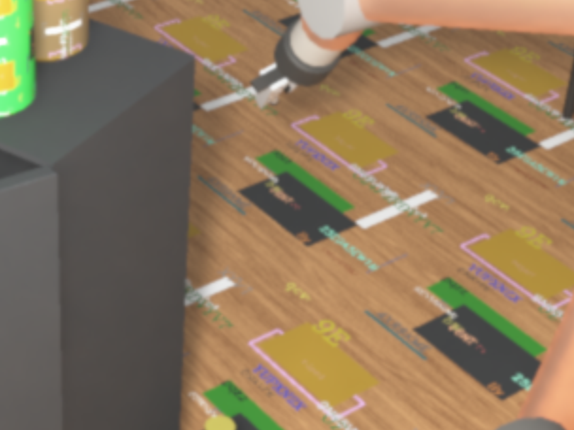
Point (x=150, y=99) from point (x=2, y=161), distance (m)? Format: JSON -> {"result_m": 0.28}
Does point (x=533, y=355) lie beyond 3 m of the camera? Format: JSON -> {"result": false}
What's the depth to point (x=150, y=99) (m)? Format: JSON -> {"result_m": 1.19}
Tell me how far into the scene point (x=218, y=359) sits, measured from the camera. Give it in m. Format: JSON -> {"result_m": 1.75}
